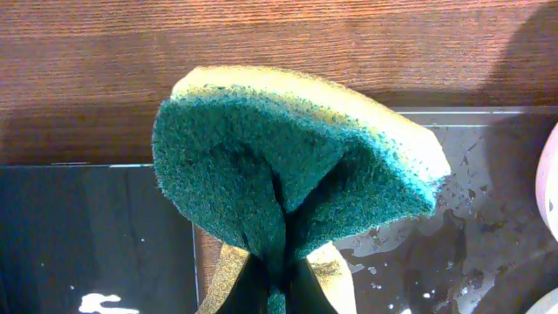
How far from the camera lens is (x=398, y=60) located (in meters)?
0.220

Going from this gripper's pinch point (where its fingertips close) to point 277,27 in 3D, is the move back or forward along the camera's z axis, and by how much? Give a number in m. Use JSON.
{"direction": "forward", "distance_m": 0.119}

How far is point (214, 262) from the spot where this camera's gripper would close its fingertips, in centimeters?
16.6

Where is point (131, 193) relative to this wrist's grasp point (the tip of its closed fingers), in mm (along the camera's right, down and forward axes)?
(-120, -5, 134)

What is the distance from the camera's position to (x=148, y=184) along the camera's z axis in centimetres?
22.7

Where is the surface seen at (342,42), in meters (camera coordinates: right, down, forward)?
(0.048, -0.089, 0.217)

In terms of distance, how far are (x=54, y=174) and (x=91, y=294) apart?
0.364 feet

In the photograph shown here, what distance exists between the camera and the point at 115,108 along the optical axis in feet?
0.733

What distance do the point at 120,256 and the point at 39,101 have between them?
0.465ft

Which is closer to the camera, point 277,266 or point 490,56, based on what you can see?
point 277,266

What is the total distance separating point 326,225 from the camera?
0.078 m

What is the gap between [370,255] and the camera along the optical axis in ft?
0.799

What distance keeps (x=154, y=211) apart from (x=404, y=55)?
0.773 feet

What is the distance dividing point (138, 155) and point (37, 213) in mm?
99

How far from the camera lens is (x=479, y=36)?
0.217 metres

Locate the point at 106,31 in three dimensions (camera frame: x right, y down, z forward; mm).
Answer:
(-132, -96, 213)

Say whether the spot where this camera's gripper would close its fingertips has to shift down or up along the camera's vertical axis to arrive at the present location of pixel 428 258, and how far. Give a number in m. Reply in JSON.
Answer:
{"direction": "down", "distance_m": 0.054}

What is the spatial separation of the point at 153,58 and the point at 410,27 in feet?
0.651

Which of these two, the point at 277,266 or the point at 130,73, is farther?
the point at 130,73

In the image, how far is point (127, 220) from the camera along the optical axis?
0.771 feet

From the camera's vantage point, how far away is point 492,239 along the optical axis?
0.795 ft

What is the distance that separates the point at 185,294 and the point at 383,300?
176mm

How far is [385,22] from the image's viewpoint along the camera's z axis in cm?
21.5

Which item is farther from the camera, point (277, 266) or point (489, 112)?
point (489, 112)

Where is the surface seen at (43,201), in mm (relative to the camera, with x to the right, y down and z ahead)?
(-196, 37, 232)
